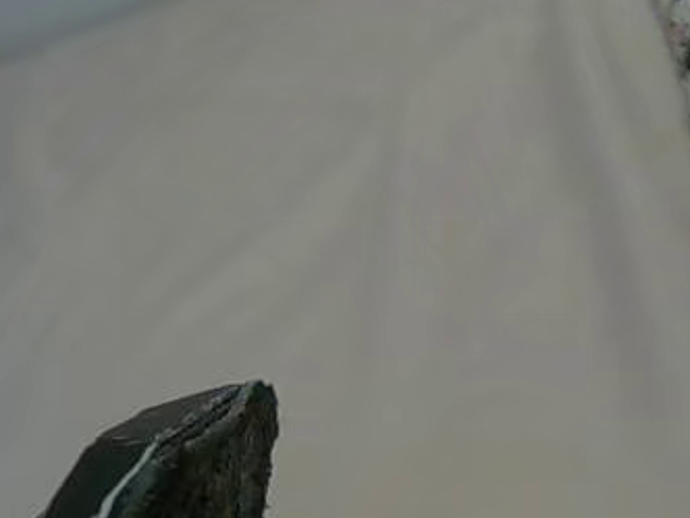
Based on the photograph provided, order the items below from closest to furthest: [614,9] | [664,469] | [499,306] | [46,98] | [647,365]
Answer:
[664,469]
[647,365]
[499,306]
[614,9]
[46,98]

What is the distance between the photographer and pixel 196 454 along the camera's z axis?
81mm

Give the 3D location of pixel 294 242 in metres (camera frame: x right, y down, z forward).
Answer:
(-0.025, -0.008, 0.452)

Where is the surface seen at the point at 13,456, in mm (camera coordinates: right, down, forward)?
(-158, 96, 426)

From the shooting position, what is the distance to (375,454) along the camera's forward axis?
313 millimetres

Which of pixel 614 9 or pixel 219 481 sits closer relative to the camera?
pixel 219 481

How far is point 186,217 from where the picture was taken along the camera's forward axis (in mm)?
528

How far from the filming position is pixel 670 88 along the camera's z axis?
0.381m

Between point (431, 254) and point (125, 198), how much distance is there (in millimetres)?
273

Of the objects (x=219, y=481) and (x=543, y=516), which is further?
(x=543, y=516)

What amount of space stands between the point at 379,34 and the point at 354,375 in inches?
12.78

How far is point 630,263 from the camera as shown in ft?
1.033

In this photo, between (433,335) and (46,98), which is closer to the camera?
(433,335)

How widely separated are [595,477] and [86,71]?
2.402 ft

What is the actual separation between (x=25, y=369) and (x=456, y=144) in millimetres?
262

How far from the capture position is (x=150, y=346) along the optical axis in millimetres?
443

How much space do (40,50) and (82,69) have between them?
0.328 ft

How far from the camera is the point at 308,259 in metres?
0.434

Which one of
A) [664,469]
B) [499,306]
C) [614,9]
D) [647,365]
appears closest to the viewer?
[664,469]

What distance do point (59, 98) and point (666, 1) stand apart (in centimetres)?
61.2

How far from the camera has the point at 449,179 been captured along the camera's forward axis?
42.5 cm

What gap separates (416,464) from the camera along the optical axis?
0.982ft

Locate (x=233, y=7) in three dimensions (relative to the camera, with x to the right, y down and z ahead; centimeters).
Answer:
(-10.2, -23.6, 84.3)
